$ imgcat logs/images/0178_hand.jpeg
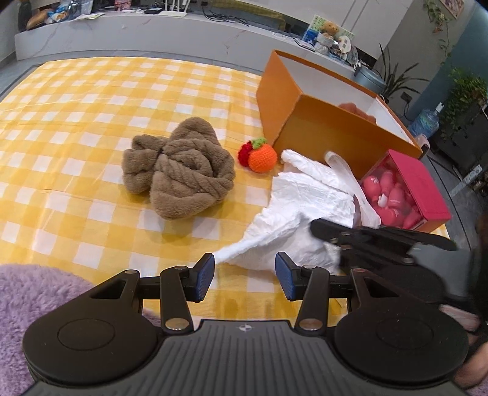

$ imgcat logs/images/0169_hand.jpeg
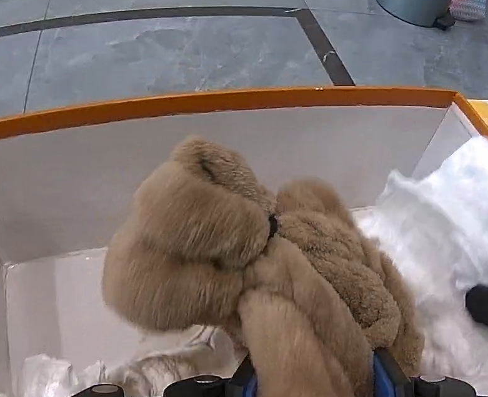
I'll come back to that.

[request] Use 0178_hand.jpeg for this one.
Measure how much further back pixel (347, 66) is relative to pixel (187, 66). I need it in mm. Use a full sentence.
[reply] Taking pixel (187, 66) as the reference, pixel (347, 66) is farther away by 1043 millimetres.
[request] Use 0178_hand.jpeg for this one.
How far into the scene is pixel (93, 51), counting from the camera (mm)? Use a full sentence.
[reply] From where the picture was taken, pixel (93, 51) is about 1224 millimetres away.
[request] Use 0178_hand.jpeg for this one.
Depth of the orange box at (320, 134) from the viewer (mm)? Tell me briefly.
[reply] The orange box at (320, 134) sits 307 millimetres from the camera.
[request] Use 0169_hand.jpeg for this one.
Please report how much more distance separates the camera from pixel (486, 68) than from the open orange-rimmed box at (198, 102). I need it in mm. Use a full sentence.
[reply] From the viewpoint, pixel (486, 68) is farther than the open orange-rimmed box at (198, 102) by approximately 1100 millimetres.
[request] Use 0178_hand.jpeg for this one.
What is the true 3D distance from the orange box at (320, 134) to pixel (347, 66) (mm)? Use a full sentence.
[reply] The straight-line distance between the orange box at (320, 134) and pixel (347, 66) is 1732 millimetres.
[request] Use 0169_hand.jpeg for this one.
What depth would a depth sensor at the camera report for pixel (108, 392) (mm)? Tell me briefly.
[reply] The distance between the lens and pixel (108, 392) is 94 millimetres.
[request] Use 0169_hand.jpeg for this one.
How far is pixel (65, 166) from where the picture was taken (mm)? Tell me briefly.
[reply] The range from the camera to pixel (65, 166) is 238 millimetres.
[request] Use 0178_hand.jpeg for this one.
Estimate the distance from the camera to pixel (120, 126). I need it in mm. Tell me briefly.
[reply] The depth of pixel (120, 126) is 302 millimetres.
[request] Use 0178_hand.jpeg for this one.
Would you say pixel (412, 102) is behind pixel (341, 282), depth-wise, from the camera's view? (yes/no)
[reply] Yes
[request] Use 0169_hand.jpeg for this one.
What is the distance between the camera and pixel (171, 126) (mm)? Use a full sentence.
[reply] Relative to the camera, pixel (171, 126) sits at a depth of 242 millimetres.
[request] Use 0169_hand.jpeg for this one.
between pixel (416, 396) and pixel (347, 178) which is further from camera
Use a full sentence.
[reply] As for pixel (416, 396) and pixel (347, 178), the farther away is pixel (347, 178).
